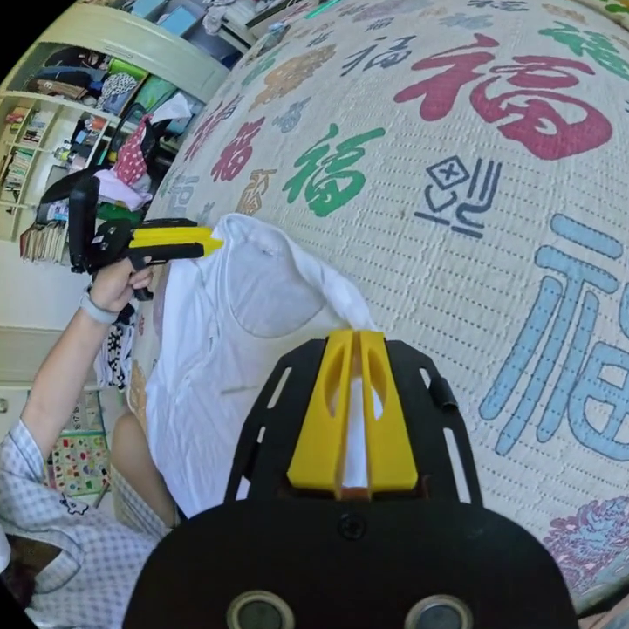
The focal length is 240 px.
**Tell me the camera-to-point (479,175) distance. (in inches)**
4.9

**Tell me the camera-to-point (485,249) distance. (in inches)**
4.7

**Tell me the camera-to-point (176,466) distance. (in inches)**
13.8

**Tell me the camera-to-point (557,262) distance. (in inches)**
3.6

